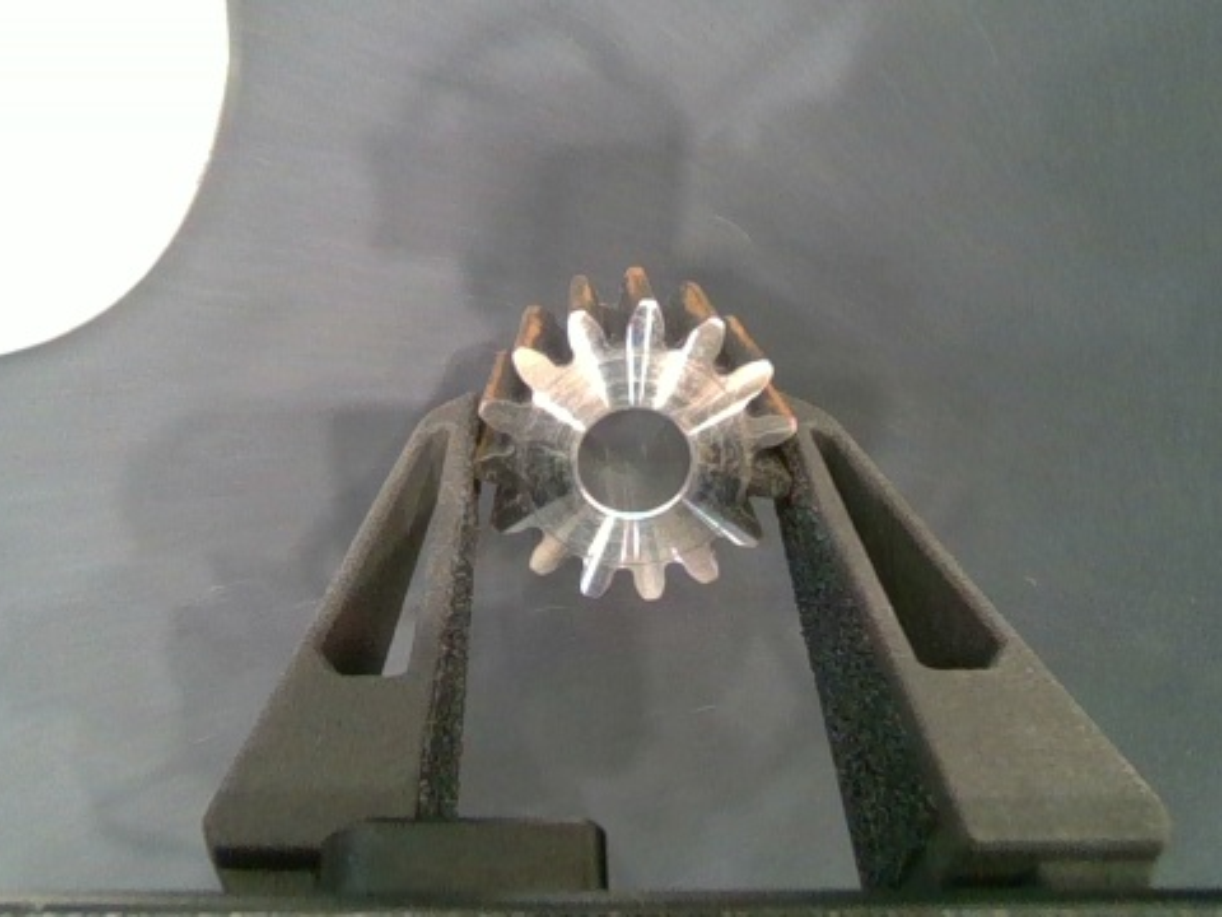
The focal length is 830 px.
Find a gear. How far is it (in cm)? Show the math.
Position in the image: (622, 508)
Endpoints: (490, 389), (749, 476)
Apparent size = √((749 - 490)² + (476 - 389)²) = 273 px
Actual size ≈ 3.6 cm
Distance from the camera = focal length · actual size / apparent size = 830 · 3.6 / 273 = 10.9 cm
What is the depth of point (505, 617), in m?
0.198
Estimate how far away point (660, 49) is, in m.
0.157
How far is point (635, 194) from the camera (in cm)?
16.6
